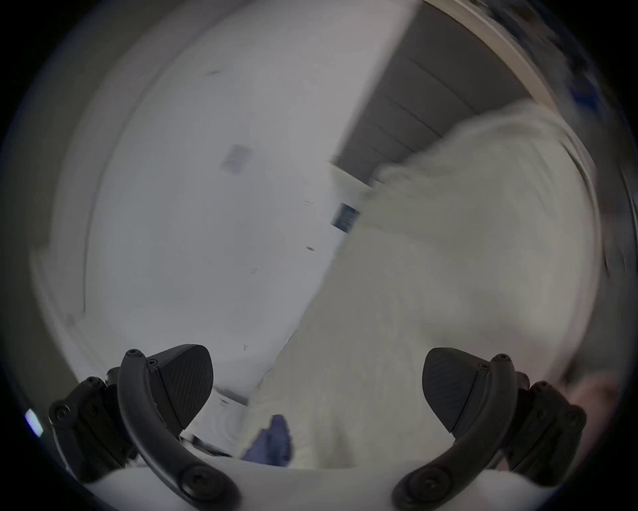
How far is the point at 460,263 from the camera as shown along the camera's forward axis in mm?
312

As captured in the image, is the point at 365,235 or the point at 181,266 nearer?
the point at 365,235

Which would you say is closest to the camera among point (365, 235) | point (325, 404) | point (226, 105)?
point (325, 404)

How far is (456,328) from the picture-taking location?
25.8cm

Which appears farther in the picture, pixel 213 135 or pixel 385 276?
pixel 213 135

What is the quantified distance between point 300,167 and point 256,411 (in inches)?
68.52

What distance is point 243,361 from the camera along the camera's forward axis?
54.05 inches

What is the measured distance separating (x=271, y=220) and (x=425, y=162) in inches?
40.15

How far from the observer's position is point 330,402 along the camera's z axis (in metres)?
0.440

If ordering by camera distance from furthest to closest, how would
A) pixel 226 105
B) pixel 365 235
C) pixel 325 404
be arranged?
pixel 226 105 → pixel 365 235 → pixel 325 404

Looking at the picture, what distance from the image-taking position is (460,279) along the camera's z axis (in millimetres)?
296

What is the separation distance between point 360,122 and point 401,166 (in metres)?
0.247

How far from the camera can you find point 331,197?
50.50 inches

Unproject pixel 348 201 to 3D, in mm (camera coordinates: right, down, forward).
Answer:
(209, -388, 1294)

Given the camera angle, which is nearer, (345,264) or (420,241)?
(420,241)

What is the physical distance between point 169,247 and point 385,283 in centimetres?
157.4

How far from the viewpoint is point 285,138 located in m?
1.206

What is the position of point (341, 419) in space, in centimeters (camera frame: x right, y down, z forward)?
(5.6, 41.3, 35.6)

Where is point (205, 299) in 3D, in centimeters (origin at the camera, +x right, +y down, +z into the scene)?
(-89.5, 34.8, 129.2)

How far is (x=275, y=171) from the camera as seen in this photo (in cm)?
123.1

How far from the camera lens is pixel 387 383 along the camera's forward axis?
0.326 m

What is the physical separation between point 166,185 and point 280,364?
5.488 feet

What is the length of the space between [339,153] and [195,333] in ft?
5.988
